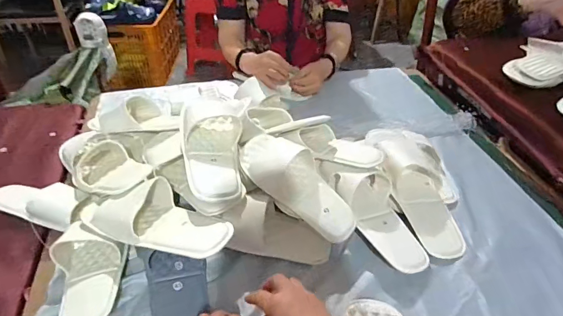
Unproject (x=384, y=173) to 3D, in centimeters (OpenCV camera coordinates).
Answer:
(19.0, 2.9, 71.1)

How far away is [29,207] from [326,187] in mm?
506

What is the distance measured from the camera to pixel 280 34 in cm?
121.5

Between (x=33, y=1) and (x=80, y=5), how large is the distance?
0.23 meters

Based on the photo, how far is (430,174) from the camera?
739 millimetres

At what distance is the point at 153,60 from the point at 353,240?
194.4 centimetres

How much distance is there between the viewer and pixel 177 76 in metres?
2.48

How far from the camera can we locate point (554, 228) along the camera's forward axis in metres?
0.69

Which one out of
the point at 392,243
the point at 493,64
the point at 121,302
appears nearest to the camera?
the point at 121,302

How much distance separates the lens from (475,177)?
809mm

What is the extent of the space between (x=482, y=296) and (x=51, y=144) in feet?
3.00

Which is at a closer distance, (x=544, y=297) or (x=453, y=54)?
(x=544, y=297)

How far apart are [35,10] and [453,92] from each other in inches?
89.75

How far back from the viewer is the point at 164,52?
2335 mm

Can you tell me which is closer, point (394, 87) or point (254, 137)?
point (254, 137)

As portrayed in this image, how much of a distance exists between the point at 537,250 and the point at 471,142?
323 millimetres

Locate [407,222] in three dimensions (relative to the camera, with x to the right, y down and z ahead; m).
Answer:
(0.221, 0.113, 0.674)

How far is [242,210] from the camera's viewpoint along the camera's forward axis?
2.054 feet

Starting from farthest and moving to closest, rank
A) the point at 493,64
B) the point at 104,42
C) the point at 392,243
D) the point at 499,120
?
1. the point at 104,42
2. the point at 493,64
3. the point at 499,120
4. the point at 392,243

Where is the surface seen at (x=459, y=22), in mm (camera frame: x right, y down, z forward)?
(586, -447, 1270)

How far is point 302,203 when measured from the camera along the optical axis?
24.43 inches

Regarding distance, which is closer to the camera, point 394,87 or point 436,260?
point 436,260

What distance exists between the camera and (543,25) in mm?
1291
